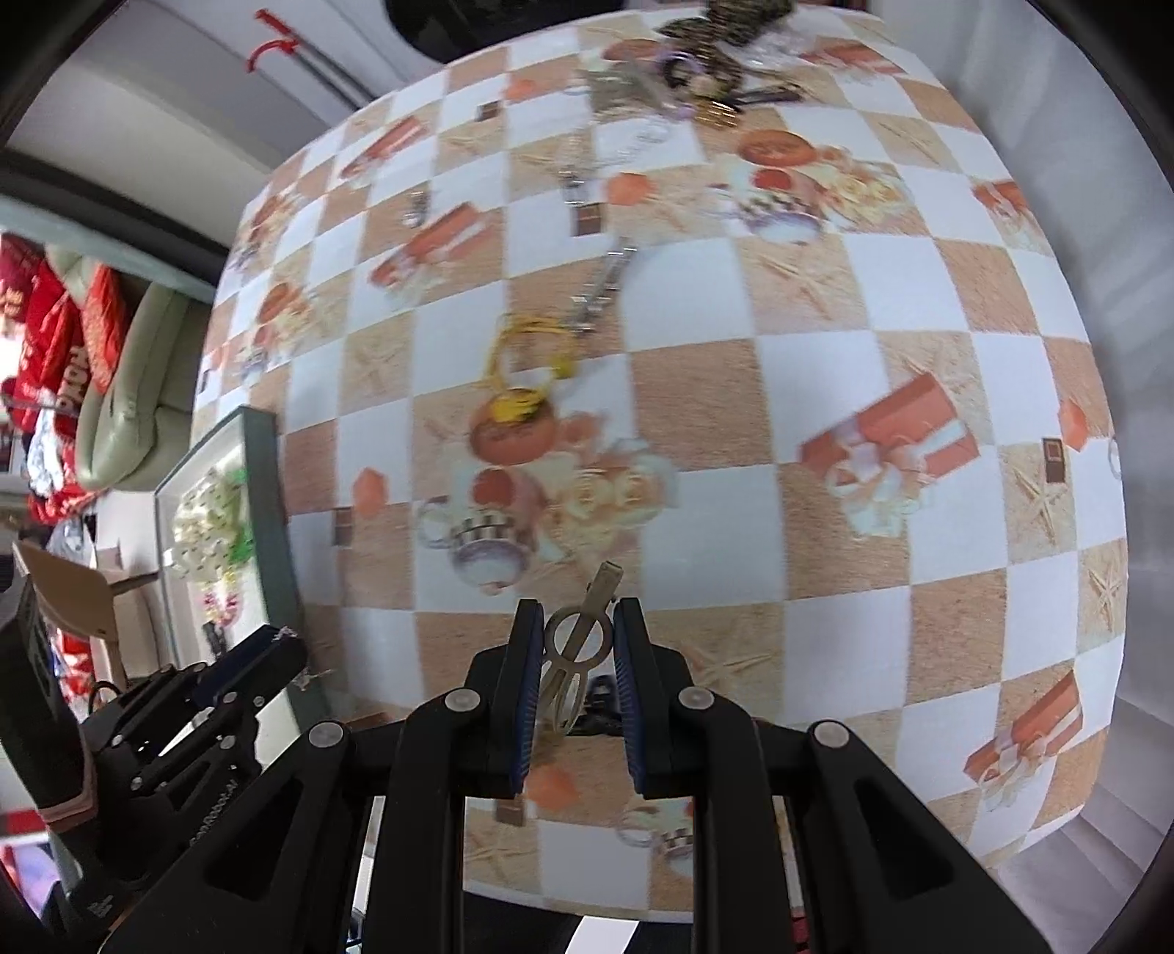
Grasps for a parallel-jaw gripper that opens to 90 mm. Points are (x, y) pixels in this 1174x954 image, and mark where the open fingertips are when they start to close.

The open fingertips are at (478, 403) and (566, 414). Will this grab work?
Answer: Yes

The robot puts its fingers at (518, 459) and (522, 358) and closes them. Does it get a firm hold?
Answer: No

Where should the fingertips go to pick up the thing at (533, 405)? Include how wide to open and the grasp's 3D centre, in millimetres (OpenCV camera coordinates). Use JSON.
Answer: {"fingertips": [[476, 400], [569, 416]], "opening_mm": 56, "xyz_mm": [-29, -50, 235]}

